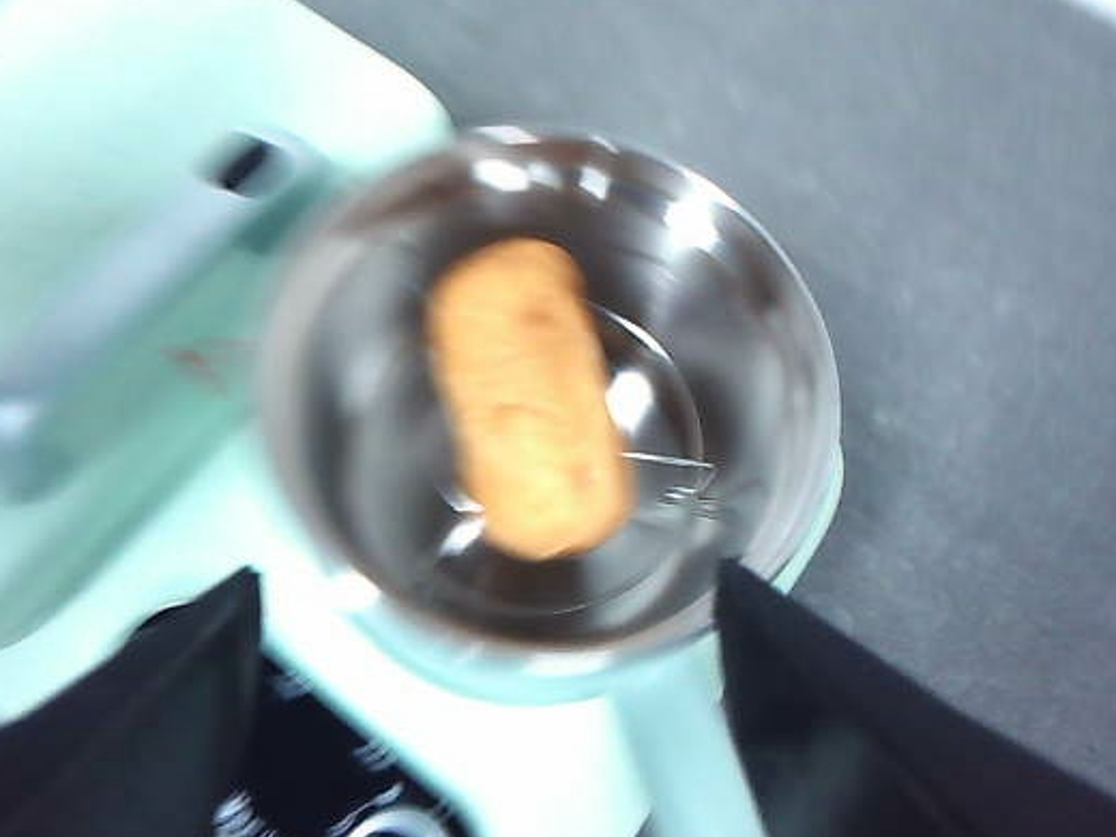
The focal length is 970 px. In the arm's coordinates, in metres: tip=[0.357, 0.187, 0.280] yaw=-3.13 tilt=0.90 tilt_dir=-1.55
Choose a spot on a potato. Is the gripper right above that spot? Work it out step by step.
Potato: pixel (529, 402)
Spot straight below the gripper: (487, 789)
Error right in the image: about 0.010 m
Error up in the image: about 0.082 m
Image right, in the arm's axes = (cos(yaw), sin(yaw)) = (cos(-3.13), sin(-3.13)) = (-1.000, -0.012)
Image up, in the arm's axes = (-sin(yaw), cos(yaw)) = (0.012, -1.000)
Move = error right * image right + error up * image up = 0.010 * (-1.000, -0.012) + 0.082 * (0.012, -1.000) = (-0.009, -0.082) m
New position = tip + move = (0.357, 0.187) + (-0.009, -0.082) = (0.348, 0.105) m
Length of the move = sqrt((-0.009)^2 + (-0.082)^2) = 0.082 m
Lined up (within 0.02 m)? 0.082 >= 0.02, so no
